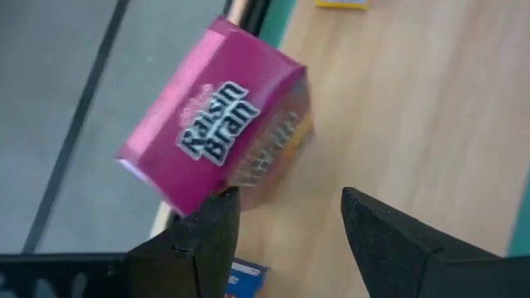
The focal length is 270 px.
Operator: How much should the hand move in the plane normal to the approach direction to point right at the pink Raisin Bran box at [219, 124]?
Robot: left by 2.7 cm, then up by 3.2 cm
